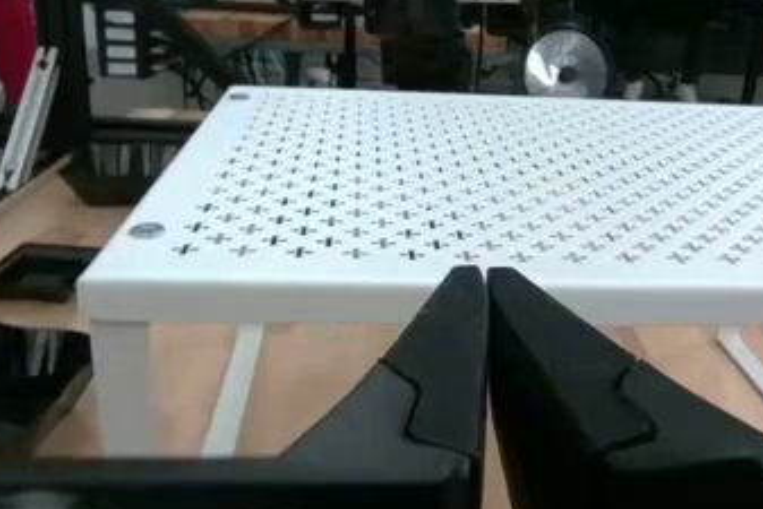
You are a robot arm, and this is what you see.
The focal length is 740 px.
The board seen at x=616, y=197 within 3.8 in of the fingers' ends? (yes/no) No
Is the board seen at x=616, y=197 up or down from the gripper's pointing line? Down
